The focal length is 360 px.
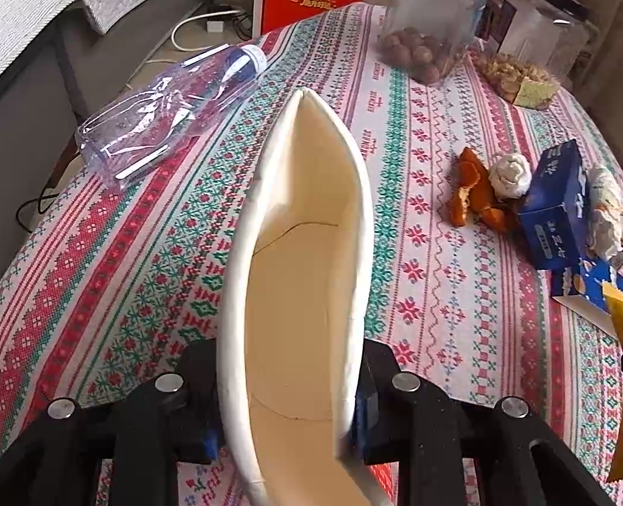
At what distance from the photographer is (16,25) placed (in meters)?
0.247

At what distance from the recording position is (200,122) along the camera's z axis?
0.257m

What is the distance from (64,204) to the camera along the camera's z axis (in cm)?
21.1

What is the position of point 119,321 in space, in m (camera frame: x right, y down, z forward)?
(-0.108, 0.041, 0.184)

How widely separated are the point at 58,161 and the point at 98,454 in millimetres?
614

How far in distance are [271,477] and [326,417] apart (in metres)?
0.022

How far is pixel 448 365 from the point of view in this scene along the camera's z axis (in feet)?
0.658

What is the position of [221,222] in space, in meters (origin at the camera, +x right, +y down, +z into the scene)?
(-0.058, -0.020, 0.231)

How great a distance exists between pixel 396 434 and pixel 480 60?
0.500 metres

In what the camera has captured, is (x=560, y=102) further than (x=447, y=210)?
Yes

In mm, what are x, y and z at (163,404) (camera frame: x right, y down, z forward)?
(-32, 34, 70)

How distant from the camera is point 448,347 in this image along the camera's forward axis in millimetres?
207

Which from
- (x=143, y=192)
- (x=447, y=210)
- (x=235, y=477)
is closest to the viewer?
(x=235, y=477)

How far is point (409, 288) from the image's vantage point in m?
0.224

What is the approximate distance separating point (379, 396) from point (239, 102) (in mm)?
282

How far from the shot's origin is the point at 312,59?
0.378 metres

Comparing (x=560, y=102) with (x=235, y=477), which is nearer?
(x=235, y=477)

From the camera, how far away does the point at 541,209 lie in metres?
0.217

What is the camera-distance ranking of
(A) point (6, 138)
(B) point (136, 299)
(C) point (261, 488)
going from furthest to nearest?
1. (A) point (6, 138)
2. (B) point (136, 299)
3. (C) point (261, 488)

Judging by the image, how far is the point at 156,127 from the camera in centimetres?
22.4

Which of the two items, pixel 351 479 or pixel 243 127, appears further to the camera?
pixel 243 127

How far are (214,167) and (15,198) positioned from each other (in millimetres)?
381

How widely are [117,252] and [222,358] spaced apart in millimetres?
170
